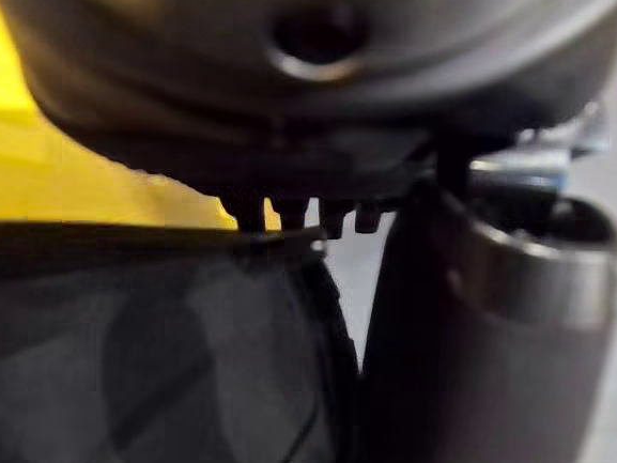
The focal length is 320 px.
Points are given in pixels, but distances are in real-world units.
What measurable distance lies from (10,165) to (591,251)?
158 mm

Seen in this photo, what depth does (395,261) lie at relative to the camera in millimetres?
57

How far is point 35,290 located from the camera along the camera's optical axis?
0.065m

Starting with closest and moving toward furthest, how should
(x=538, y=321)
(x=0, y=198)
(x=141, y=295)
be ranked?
(x=538, y=321) → (x=141, y=295) → (x=0, y=198)

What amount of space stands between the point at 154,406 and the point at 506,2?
94 millimetres

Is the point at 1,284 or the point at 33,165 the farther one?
the point at 33,165

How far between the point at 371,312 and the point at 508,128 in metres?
0.040

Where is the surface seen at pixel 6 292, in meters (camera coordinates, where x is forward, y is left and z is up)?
(0.061, 0.058, -0.012)

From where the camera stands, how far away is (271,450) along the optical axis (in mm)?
96

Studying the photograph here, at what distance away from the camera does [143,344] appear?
0.242ft

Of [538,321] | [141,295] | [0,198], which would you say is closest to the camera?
[538,321]

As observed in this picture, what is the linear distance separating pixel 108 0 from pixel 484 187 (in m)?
0.053

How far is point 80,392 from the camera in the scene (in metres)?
0.061

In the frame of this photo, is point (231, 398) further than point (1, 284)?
Yes

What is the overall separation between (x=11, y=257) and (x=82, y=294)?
1.5cm

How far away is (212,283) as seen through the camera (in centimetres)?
9.7

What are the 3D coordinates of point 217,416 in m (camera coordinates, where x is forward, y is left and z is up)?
(0.081, 0.024, -0.049)

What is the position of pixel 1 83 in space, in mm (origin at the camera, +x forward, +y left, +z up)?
(118, 110, 53)

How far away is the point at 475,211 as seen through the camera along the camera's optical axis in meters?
0.045

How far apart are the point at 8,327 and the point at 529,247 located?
8.7 cm

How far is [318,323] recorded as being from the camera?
110 millimetres

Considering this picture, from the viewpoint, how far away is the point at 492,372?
0.155ft

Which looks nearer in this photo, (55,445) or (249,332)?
(55,445)
